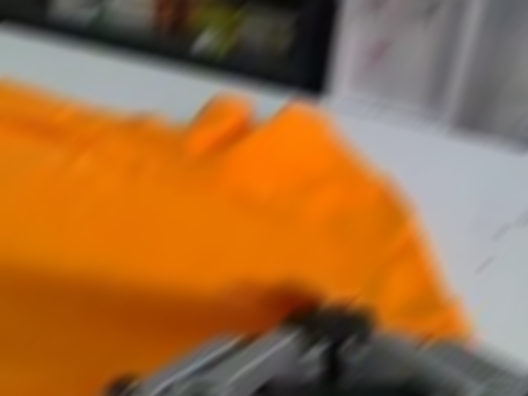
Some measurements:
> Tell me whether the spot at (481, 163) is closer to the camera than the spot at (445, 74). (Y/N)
Y
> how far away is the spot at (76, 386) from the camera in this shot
roughly 0.287 metres
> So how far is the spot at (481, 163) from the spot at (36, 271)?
roughly 0.337 metres
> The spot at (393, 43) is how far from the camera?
roughly 1.499 metres
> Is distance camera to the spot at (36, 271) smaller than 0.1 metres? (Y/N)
N
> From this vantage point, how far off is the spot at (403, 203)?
roughly 0.436 metres
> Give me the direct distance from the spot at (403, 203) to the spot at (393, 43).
roughly 1.138 metres
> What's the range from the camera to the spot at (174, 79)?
roughly 0.592 metres
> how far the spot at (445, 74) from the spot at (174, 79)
roughly 1.046 metres
